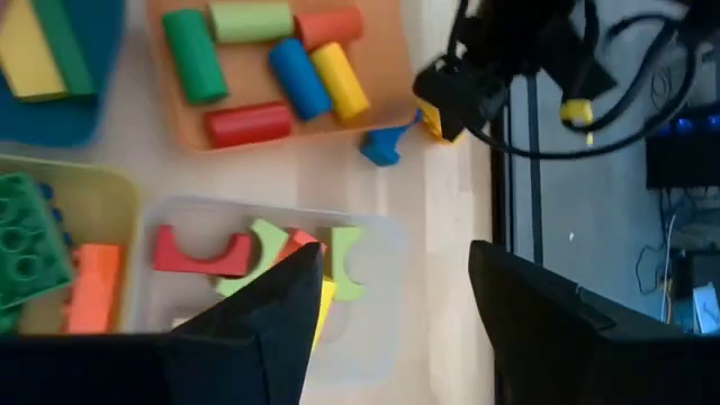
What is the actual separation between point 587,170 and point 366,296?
210.9cm

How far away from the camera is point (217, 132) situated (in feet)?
0.864

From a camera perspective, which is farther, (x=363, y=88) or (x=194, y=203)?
(x=363, y=88)

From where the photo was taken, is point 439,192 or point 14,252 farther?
point 439,192

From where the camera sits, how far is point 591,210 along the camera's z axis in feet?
6.666

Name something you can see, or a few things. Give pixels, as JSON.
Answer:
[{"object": "clear tray", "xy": [377, 327]}]

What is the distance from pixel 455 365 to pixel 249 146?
1.057 ft

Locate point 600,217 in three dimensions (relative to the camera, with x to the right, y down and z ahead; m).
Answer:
(1.358, 0.076, 2.074)

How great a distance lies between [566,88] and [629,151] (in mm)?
2515

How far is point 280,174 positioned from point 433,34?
0.238 m

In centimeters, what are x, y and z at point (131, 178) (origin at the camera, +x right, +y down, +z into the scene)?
(-16.7, -1.9, 26.3)

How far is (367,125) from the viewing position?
0.334m

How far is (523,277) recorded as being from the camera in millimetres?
80

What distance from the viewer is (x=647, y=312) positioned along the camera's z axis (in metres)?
2.326

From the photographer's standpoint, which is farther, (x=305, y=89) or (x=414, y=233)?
(x=414, y=233)

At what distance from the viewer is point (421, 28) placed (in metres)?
0.393

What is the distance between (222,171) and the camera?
29.1 centimetres

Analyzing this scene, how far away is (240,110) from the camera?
27.4 centimetres
